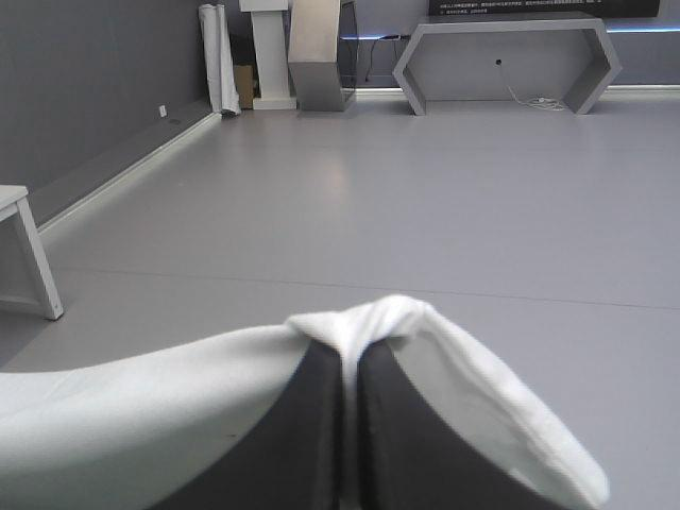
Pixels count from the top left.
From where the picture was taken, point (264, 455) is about 2.8 inches away.
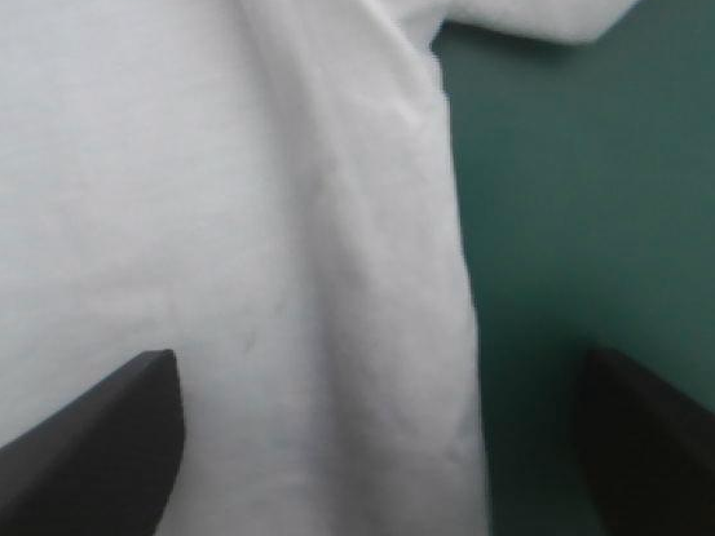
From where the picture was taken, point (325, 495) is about 5.2 inches away.
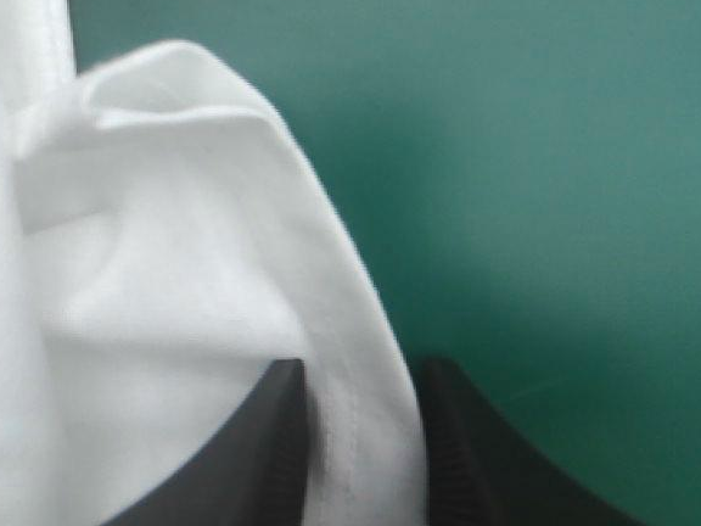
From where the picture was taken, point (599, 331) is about 4.6 inches away.
